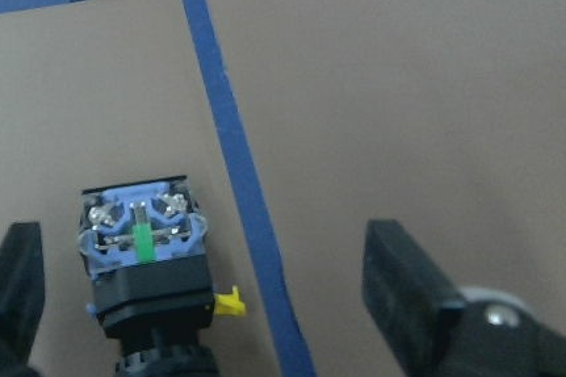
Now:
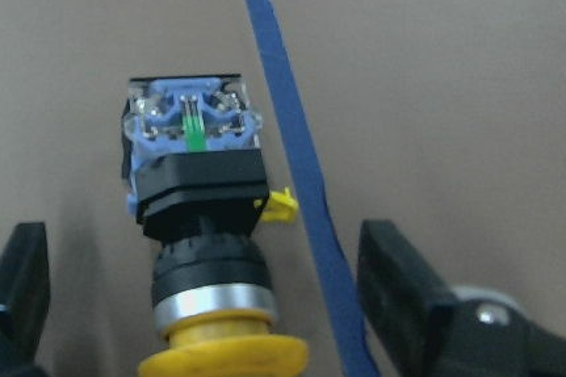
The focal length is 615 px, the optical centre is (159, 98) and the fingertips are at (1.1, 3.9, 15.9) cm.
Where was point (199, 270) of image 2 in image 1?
out of view
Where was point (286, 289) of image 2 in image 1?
out of view
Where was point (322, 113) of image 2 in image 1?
[279, 188]
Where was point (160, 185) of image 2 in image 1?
[114, 300]
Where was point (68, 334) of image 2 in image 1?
out of view
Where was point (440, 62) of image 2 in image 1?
[396, 120]
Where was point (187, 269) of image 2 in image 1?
out of view
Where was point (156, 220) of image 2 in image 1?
[114, 330]
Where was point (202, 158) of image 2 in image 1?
[151, 270]
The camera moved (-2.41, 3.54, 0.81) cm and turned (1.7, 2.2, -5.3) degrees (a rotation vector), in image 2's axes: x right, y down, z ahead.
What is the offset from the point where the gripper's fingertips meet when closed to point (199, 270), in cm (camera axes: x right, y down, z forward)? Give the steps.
Match in image 1: out of view, so can't triangulate
Depth ≈ 14.2 cm
Right of the camera = (x - centre x) × depth / focal length = (199 - 159) × 14.2 / 615 = 0.9 cm
Down from the camera = (y - centre y) × depth / focal length = (270 - 98) × 14.2 / 615 = 4.0 cm
Offset = (right, down, depth) - fingertips = (0.9, 4.0, 14.2) - (1.1, 3.9, 15.9) = (-0.2, 0.1, -1.7) cm
If I closed now, would that point be between the fingertips? yes
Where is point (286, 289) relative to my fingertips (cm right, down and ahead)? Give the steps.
Match in image 1: out of view, so can't triangulate
Depth ≈ 17.2 cm
Right of the camera = (x - centre x) × depth / focal length = (286 - 159) × 17.2 / 615 = 3.6 cm
Down from the camera = (y - centre y) × depth / focal length = (289 - 98) × 17.2 / 615 = 5.3 cm
Offset = (right, down, depth) - fingertips = (3.6, 5.3, 17.2) - (1.1, 3.9, 15.9) = (2.5, 1.4, 1.3) cm
If I closed now, would that point be between the fingertips? maybe
